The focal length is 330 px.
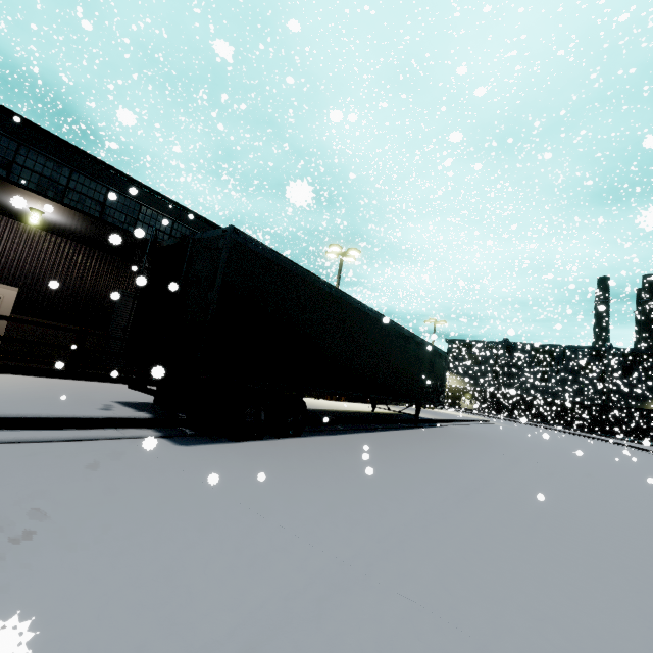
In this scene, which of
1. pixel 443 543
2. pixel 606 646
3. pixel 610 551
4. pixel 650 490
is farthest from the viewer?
pixel 650 490

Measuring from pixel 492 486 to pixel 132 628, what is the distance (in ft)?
20.2

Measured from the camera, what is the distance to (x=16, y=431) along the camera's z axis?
4.41 metres

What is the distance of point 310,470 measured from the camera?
5.09 metres

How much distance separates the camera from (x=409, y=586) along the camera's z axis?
8.09 ft

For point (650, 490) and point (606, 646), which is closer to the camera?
point (606, 646)

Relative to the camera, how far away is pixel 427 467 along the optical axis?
22.0ft

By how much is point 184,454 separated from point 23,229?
1308 cm

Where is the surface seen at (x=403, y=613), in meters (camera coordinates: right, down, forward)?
(0.50, 1.88, 2.14)

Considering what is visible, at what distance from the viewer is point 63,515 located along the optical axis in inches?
104

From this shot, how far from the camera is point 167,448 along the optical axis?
5.04m

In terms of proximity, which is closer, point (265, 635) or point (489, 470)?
point (265, 635)

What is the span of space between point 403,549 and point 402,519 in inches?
29.3

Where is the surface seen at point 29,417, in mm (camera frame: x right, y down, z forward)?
(-4135, 1270, 4539)

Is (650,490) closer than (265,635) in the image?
No

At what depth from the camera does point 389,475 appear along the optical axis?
5.59 m

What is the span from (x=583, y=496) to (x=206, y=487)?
23.5ft

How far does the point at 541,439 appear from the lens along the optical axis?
2041cm

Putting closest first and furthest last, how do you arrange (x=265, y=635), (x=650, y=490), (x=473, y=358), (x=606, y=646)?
(x=265, y=635)
(x=606, y=646)
(x=650, y=490)
(x=473, y=358)

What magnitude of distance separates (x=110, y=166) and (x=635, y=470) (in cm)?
2287

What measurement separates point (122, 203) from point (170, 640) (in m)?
15.2

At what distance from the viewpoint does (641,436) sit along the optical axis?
3875 centimetres

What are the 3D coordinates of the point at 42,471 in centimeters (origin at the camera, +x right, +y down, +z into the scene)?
(-296, 152, 340)
